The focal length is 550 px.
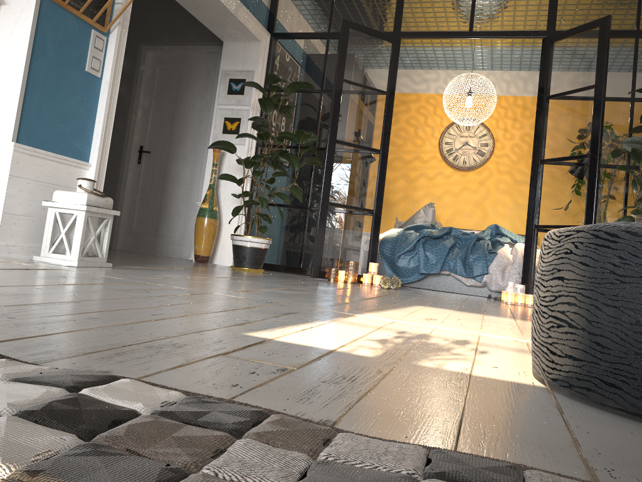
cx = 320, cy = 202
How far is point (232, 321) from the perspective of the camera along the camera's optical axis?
62.6 inches

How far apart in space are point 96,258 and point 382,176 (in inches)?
110

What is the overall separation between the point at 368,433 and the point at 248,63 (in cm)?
515

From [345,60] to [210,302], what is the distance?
341 cm

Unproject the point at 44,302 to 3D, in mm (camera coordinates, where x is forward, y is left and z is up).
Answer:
(1492, 743, -268)

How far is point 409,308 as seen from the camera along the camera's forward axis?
282 cm

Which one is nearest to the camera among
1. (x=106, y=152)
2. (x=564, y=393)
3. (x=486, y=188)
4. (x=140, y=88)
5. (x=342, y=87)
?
(x=564, y=393)

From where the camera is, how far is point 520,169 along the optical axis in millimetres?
7317

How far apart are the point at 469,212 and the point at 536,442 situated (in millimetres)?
6899

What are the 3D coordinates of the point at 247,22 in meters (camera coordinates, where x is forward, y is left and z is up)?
(5.17, 0.69, 1.68)

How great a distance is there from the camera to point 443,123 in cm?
769

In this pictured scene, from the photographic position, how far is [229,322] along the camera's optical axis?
1547mm

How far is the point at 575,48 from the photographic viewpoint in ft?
14.9

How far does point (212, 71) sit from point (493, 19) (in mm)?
2934

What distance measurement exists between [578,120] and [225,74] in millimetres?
3284

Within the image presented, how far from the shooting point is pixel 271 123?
5.53 m

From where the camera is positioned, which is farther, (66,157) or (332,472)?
(66,157)

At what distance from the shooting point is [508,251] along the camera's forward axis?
532 cm

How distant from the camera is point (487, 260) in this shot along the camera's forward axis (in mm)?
5119

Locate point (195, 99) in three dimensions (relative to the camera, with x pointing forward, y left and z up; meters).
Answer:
(6.08, 1.37, 1.13)

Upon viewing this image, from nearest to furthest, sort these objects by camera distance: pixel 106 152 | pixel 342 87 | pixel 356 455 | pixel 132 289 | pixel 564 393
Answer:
pixel 356 455, pixel 564 393, pixel 132 289, pixel 106 152, pixel 342 87

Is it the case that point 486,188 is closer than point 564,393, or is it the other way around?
point 564,393

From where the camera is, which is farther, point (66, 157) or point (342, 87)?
point (342, 87)
